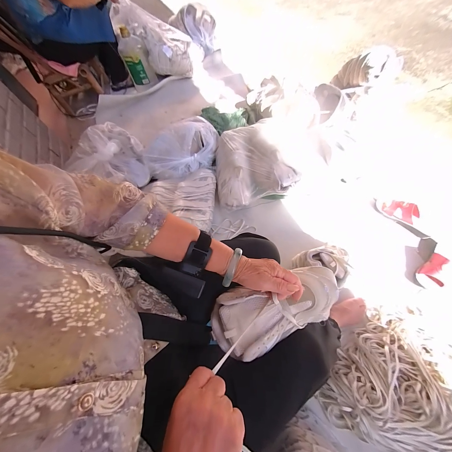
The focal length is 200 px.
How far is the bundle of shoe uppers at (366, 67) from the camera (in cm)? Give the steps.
Endpoints: (331, 79), (402, 66)
Actual size ≈ 33.0 cm
Apparent size = sqrt((402 - 331)^2 + (79 - 66)^2) = 72 px
Depth = focal length * actual size / apparent size = 200 * 33.0 / 72 = 91.7 cm
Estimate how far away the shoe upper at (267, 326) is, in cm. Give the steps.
Endpoints: (212, 336), (339, 290)
Actual size ≈ 23.9 cm
Apparent size = sqrt((339 - 212)^2 + (336 - 290)^2) = 135 px
Depth = focal length * actual size / apparent size = 200 * 23.9 / 135 = 35.4 cm
